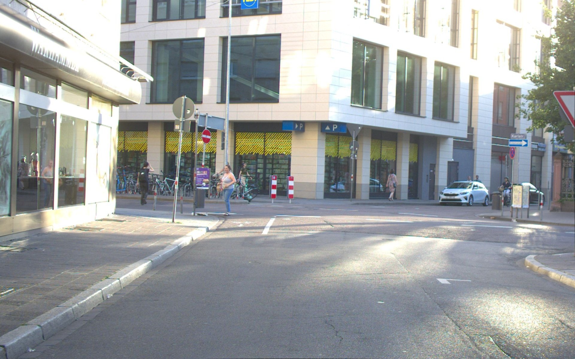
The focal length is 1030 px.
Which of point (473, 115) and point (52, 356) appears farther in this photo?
point (473, 115)

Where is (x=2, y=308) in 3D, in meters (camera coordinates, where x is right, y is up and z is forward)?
(-2.73, -1.27, 9.90)

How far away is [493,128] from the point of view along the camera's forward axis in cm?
6908

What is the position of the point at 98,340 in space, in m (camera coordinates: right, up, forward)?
(-1.64, -1.44, 9.00)

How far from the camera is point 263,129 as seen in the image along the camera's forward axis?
53.2 metres

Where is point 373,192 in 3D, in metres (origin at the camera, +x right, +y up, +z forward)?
(4.70, -0.88, 55.06)

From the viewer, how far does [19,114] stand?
57.6 feet

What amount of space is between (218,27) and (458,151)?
19.3m

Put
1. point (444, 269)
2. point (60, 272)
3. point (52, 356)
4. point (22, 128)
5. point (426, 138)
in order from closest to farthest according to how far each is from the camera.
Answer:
1. point (52, 356)
2. point (60, 272)
3. point (444, 269)
4. point (22, 128)
5. point (426, 138)

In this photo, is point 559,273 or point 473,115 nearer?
point 559,273

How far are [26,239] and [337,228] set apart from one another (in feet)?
32.0

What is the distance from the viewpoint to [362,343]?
352 inches

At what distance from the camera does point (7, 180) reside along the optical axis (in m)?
16.9

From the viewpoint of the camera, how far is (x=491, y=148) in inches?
2710

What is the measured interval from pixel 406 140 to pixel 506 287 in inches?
1788

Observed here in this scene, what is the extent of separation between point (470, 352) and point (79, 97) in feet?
55.6

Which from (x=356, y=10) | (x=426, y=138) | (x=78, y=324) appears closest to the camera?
(x=78, y=324)

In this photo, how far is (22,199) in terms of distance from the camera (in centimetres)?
1769

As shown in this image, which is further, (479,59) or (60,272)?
(479,59)

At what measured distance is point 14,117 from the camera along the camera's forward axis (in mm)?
17210

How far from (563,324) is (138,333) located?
4380mm

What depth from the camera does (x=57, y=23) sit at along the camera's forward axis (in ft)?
65.2

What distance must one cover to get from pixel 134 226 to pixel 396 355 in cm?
1553
